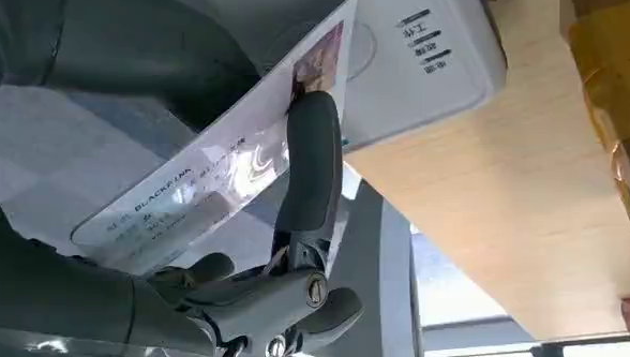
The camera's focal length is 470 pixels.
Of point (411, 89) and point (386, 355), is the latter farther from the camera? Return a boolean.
true
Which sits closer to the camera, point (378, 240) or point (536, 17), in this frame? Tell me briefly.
That's point (536, 17).
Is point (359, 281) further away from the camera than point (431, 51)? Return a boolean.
true
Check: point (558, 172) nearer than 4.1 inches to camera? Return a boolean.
false
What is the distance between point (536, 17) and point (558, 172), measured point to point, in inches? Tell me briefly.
I'd say 4.2 inches.
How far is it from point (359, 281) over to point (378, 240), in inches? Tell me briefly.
Estimated: 5.2 inches.
